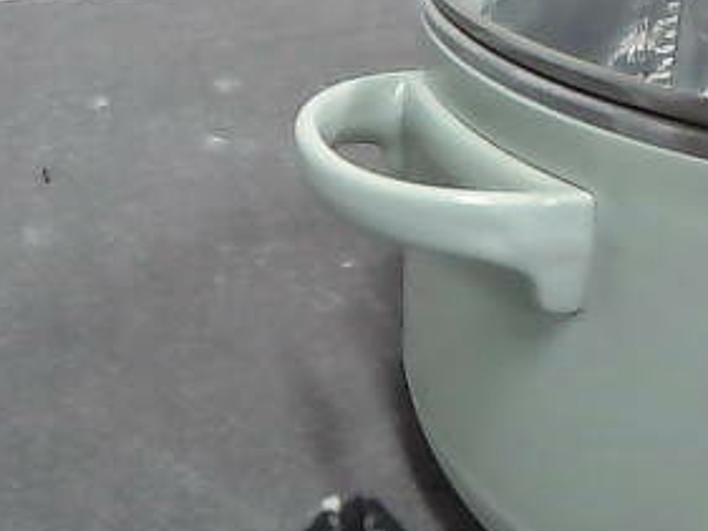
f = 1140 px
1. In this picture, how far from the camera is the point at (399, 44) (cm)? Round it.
The camera is 64 cm from the point at (399, 44).
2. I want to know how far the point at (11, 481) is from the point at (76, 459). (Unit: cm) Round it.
Somewhere around 2 cm.
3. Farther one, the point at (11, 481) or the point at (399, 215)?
The point at (11, 481) is farther.
